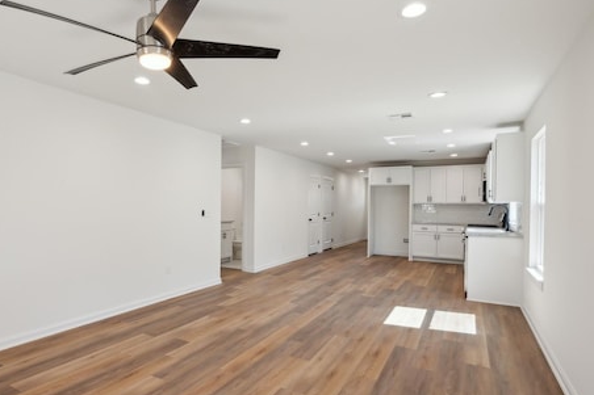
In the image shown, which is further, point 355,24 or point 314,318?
point 314,318

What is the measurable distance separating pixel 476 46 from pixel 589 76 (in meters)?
0.70

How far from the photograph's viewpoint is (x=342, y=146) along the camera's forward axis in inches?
288

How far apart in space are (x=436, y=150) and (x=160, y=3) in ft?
23.0

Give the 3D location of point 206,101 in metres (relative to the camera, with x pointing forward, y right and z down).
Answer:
(3.99, -1.04, -1.09)

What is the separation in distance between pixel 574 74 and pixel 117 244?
4.51m

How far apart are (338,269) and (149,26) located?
648cm

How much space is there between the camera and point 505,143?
5077mm

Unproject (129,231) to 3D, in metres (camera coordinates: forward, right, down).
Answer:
(4.26, -2.13, 0.43)

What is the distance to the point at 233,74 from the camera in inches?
125

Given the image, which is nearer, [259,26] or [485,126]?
[259,26]

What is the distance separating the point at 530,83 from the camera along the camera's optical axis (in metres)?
3.72

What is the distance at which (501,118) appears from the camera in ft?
17.1

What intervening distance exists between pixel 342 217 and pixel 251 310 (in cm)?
763

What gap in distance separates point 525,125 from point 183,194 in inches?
186

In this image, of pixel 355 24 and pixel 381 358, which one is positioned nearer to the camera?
pixel 355 24

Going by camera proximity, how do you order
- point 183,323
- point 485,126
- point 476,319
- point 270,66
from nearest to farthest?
point 270,66
point 183,323
point 476,319
point 485,126

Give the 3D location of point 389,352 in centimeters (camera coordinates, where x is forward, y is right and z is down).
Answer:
(343, 82, 144)

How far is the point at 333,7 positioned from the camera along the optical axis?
2197 mm

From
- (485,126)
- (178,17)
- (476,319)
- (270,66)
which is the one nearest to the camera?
(178,17)

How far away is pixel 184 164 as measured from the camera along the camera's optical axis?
5213mm

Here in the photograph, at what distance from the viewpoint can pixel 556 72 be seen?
3340 mm

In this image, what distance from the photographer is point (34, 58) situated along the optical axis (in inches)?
106
